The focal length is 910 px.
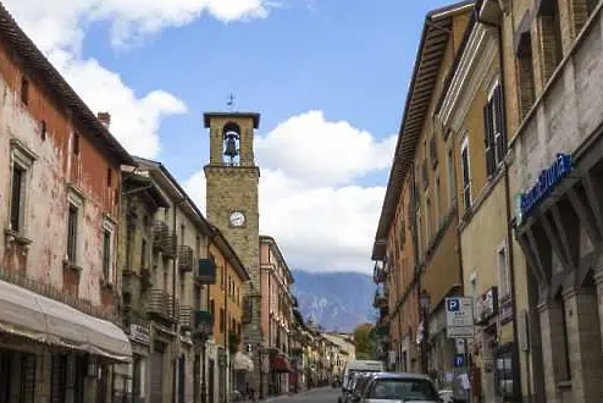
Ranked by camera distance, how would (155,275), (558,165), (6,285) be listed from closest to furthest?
1. (558,165)
2. (6,285)
3. (155,275)

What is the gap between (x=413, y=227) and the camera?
43756 millimetres

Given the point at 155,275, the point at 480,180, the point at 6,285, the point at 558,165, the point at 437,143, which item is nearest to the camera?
the point at 558,165

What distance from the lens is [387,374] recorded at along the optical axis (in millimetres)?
18054

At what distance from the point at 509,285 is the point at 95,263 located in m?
14.0

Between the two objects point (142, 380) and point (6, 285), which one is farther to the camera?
point (142, 380)

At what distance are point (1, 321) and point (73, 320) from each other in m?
5.59

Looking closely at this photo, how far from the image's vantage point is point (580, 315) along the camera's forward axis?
1549 cm

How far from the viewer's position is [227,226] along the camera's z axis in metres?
74.9

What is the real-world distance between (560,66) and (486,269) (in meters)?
9.99

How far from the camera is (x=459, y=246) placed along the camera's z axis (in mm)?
29167

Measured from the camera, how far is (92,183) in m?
29.0

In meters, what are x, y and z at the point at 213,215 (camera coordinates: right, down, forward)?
(-7.27, 1.15, 74.39)

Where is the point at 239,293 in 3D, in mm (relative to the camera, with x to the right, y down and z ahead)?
(-4796, 7154, 70538)

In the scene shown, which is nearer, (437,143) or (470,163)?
(470,163)

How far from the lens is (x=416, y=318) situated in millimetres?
43204

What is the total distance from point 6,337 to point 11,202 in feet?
11.0

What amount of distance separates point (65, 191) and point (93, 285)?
418 cm

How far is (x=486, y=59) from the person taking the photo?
23.2 m

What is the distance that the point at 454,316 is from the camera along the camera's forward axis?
1946 cm

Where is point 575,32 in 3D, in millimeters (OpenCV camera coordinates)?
(4383, -2711, 14876)

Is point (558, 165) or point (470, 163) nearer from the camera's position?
point (558, 165)

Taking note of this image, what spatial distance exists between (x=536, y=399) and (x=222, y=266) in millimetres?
42211
